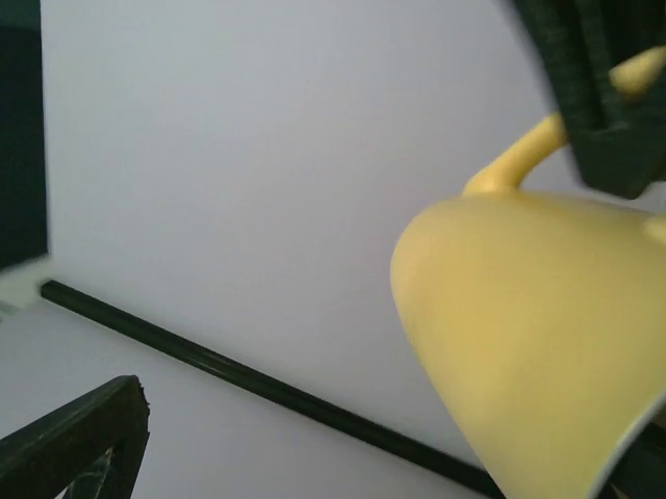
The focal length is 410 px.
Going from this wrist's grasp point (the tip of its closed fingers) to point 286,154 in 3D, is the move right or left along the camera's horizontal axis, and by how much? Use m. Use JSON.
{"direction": "left", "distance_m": 0.061}

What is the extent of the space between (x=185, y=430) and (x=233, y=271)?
26.0 cm

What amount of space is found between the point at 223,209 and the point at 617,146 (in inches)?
22.72

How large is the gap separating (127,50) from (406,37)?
380 millimetres

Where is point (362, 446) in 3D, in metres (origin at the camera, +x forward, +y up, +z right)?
(0.719, -0.347, 0.059)

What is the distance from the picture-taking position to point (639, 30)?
96 mm

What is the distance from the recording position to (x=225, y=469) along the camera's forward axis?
23.82 inches

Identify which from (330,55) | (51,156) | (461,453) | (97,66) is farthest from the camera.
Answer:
(461,453)

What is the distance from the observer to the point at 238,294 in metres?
0.679

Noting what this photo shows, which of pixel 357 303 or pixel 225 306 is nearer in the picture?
pixel 357 303

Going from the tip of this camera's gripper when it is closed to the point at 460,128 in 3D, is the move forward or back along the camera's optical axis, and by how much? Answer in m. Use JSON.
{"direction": "forward", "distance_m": 0.410}

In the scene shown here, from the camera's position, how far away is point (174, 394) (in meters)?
0.681

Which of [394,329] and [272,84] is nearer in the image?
[272,84]

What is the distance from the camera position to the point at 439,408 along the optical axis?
27.00 inches

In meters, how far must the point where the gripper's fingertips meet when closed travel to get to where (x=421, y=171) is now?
0.478

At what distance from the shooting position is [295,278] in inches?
25.30

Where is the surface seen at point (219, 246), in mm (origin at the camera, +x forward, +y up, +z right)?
(649, 6, -176)

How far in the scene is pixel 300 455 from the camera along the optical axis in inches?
26.12

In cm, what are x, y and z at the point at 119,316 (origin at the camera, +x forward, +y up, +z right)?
(73.8, -12.0, -38.4)

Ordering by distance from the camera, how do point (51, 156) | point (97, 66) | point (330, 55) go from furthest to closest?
point (51, 156) → point (97, 66) → point (330, 55)

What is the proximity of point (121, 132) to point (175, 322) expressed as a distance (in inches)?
13.18

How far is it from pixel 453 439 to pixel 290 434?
0.283m

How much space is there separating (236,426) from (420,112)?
0.560 m

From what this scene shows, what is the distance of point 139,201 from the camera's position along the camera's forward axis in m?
0.647

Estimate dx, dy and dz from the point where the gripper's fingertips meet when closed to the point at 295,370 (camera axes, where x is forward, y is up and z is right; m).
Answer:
(0.624, -0.177, -0.063)

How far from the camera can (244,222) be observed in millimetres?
622
